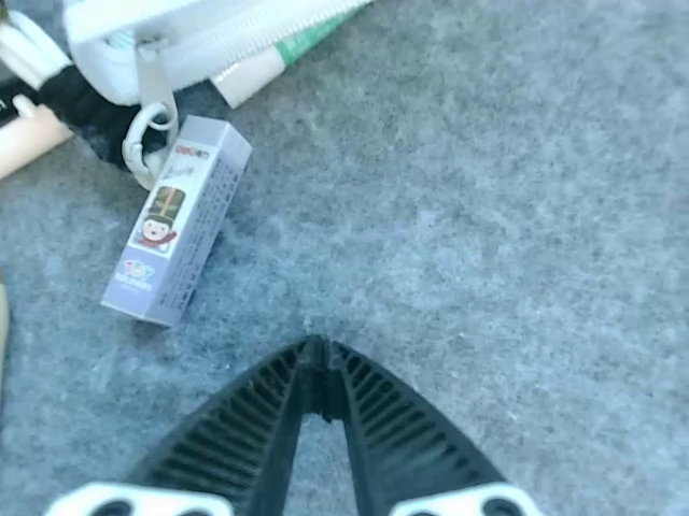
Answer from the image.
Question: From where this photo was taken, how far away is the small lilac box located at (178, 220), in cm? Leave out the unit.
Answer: 13.3

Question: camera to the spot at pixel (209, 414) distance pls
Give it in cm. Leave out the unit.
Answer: 9.6

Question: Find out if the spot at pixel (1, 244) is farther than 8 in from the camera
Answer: No

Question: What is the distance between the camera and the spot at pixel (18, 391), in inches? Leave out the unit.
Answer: 5.6

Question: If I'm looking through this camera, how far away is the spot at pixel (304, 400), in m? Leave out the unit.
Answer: 0.117

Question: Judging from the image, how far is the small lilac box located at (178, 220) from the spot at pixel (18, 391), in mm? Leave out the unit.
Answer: 71

